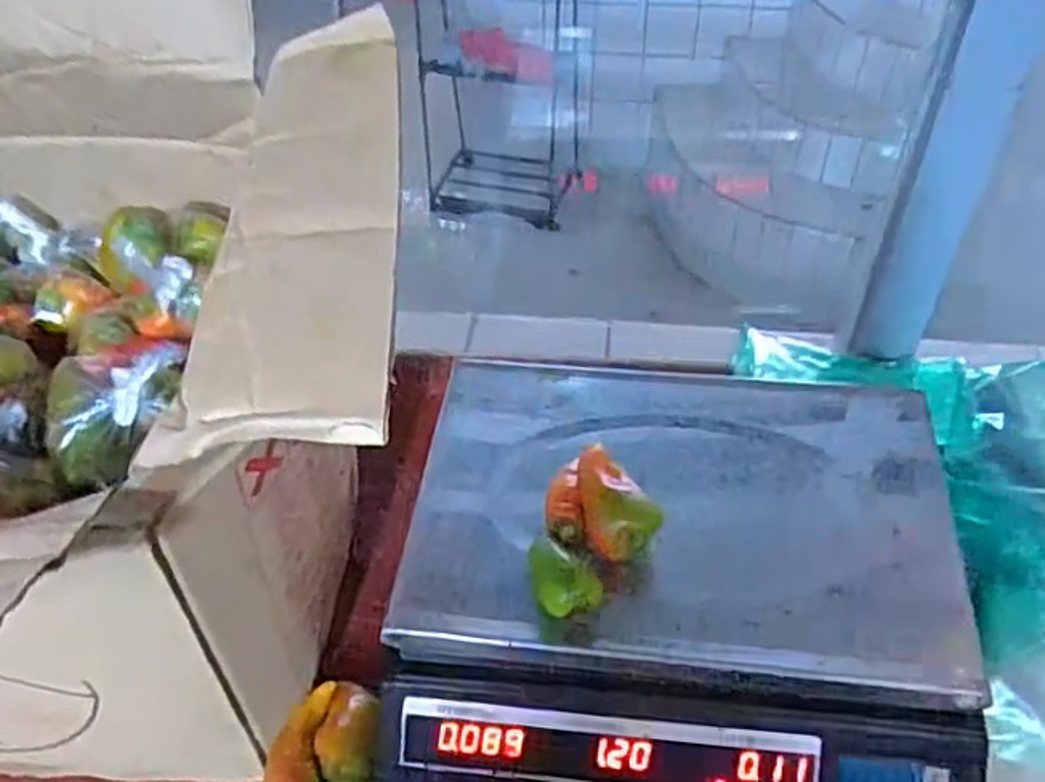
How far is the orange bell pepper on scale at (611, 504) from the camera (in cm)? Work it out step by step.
Opposite edges: (558, 471), (637, 557)
Real span ≈ 7.0 cm
Span in pixels = √((637 − 558)² + (557 − 471)²) = 117 px
Focal length ≈ 900 px
Distance from the camera = focal length × real span / span in pixels = 900 × 7.0 / 117 = 53.8 cm
